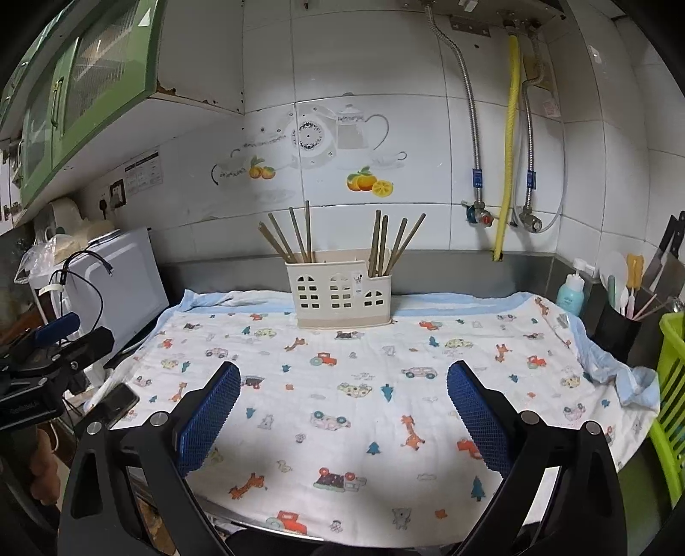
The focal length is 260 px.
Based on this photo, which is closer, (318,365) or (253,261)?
(318,365)

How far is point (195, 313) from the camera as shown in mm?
613

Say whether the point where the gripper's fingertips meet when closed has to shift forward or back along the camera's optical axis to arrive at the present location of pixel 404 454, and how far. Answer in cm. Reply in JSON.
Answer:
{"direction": "forward", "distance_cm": 13.8}

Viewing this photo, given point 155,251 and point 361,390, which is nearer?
point 361,390

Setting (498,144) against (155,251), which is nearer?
(498,144)

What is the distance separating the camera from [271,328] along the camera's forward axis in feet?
1.76

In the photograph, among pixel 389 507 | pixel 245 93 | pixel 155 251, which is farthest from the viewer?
pixel 155 251

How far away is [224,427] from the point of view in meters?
0.31

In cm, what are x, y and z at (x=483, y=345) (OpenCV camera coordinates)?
(26.1, 10.0, 42.6)

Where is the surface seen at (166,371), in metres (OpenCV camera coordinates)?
(-0.343, 0.156, 0.415)

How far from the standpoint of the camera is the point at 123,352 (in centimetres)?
46.3

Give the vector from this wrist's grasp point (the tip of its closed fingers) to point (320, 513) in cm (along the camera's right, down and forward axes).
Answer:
(-2.4, 19.9, 7.5)

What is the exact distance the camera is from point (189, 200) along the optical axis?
1.917 ft

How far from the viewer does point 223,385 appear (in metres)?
0.09

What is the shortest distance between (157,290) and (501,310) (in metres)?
0.87

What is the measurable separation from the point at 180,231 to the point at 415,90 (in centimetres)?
69.3

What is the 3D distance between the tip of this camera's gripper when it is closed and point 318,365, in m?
0.32

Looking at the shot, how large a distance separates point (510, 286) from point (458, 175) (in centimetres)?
30.7

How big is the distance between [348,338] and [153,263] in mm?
553

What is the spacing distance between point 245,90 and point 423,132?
41.9 cm

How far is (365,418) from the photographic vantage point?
324mm

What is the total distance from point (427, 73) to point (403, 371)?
1.977ft

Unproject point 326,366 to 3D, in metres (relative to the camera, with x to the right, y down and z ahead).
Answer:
(-0.026, 0.126, 0.428)

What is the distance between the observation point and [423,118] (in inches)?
17.79

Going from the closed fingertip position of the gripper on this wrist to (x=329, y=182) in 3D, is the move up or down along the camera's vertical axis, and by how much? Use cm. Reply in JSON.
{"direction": "up", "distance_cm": 27.3}

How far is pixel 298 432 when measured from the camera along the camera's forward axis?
1.019 feet

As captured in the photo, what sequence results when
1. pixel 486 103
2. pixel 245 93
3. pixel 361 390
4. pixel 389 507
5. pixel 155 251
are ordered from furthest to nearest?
pixel 155 251 → pixel 245 93 → pixel 486 103 → pixel 361 390 → pixel 389 507
